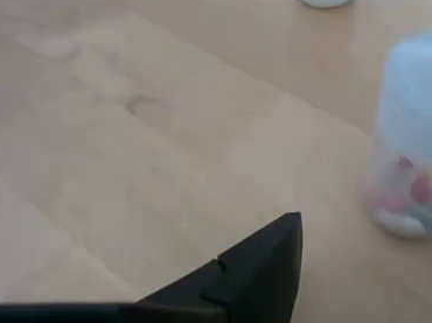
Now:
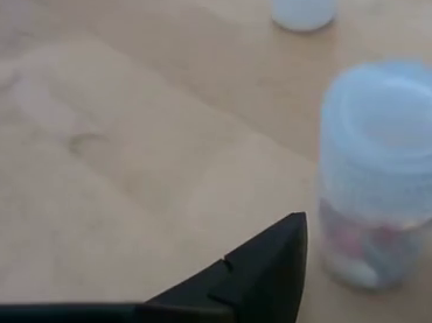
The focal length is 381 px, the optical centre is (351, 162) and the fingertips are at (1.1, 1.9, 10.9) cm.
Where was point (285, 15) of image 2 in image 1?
out of view
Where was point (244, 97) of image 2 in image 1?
[277, 66]
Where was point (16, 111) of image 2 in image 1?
[78, 78]
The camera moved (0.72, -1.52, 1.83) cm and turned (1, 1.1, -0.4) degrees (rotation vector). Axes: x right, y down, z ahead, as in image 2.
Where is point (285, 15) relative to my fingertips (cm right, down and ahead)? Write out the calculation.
Same point in image 1: out of view, so can't triangulate
Depth ≈ 17.8 cm
Right of the camera = (x - centre x) · depth / focal length = (285 - 351) · 17.8 / 381 = -3.1 cm
Down from the camera = (y - centre y) · depth / focal length = (15 - 162) · 17.8 / 381 = -6.9 cm
Offset = (right, down, depth) - fingertips = (-3.1, -6.9, 17.8) - (1.1, 1.9, 10.9) = (-4.2, -8.8, 6.9) cm
Between the fingers? no
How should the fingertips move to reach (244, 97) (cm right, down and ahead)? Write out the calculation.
Same point in image 1: (277, 66)
Lens distortion: small
With the camera's turn undone = (277, 66) rotated by (-1, -1.1, 0.4) degrees = (270, 72)
Shift in x = 270 - 244 = 26 px
Pixels from centre = 270 - 351 = -81 px
Depth = (focal length · move right - pixels from centre · move ahead) / shift = (381 · 0.72 - (-81) · 1.83) / 26 = (274.32 - (-148.23)) / 26 = 422.55 / 26 = 16.3 cm
Right of the camera = (x - centre x) · depth / focal length = (244 - 351) · 16.3 / 381 = -4.6 cm
Down from the camera = (y - centre y) · depth / focal length = (97 - 162) · 16.3 / 381 = -2.8 cm
Offset = (right, down, depth) - fingertips = (-4.6, -2.8, 16.3) - (1.1, 1.9, 10.9) = (-5.7, -4.7, 5.4) cm
Between the fingers? no
